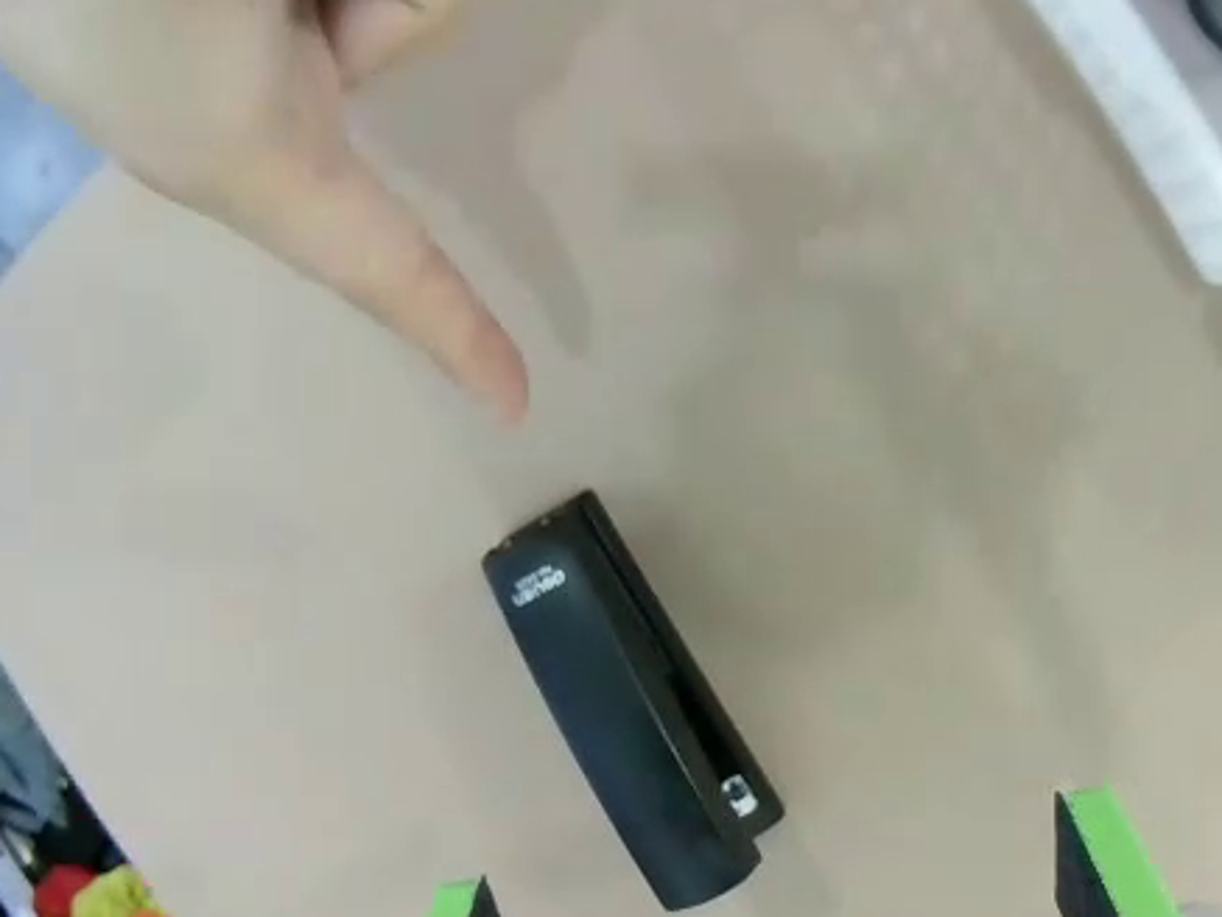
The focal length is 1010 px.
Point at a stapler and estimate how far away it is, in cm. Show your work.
Position in the image: (633, 703)
Opposite edges: (525, 526), (738, 881)
Size in pixels = √((738 - 525)² + (881 - 526)²) = 414 px
Physical size ≈ 10.9 cm
Depth = focal length · physical size / size in pixels = 1010 · 10.9 / 414 = 26.6 cm
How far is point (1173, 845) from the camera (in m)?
0.314
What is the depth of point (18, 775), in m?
1.236
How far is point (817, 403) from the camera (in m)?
0.283
